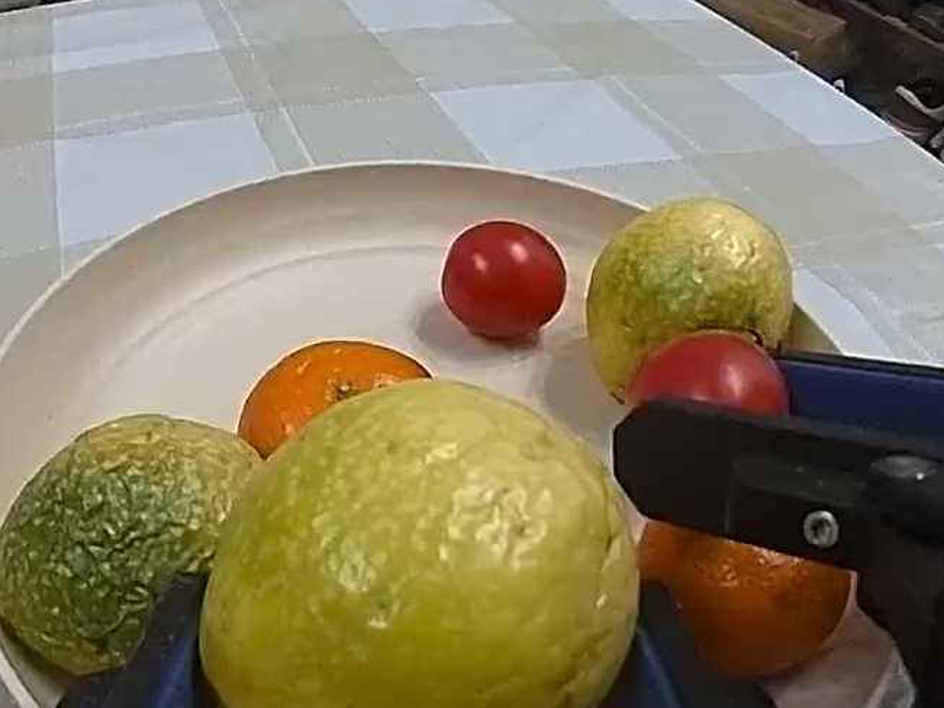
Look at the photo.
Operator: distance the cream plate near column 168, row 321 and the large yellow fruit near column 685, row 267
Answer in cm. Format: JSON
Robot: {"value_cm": 14.8}
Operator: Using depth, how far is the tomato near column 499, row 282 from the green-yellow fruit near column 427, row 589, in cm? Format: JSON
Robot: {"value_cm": 16.0}
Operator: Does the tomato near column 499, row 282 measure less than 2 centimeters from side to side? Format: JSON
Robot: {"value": false}
